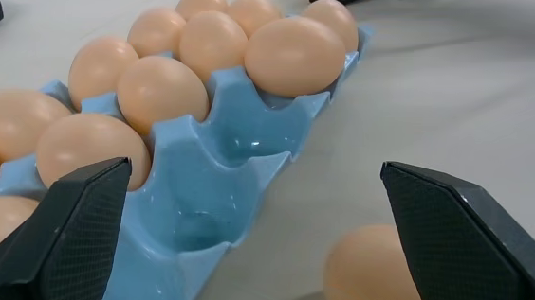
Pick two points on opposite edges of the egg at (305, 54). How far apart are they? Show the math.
Physical size ~ 4.9 cm
Edges: (246, 64), (344, 48)
Size in pixels = sqrt((344 - 246)**2 + (64 - 48)**2) = 99 px
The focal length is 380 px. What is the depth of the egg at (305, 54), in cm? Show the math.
Depth = focal length * physical size / size in pixels = 380 * 4.9 / 99 = 18.8 cm
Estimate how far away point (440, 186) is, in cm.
7.7
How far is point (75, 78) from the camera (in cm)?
19.0
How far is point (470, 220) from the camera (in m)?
0.07
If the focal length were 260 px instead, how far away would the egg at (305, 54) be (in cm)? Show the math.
Depth = focal length * physical size / size in pixels = 260 * 4.9 / 99 = 12.9 cm
